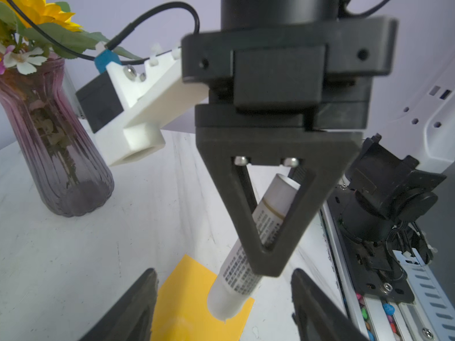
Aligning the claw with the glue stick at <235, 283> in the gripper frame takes 0.6 centimeters to the right and 2.1 centimeters down.
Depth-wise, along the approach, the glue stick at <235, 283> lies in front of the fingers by 1.2 centimeters.
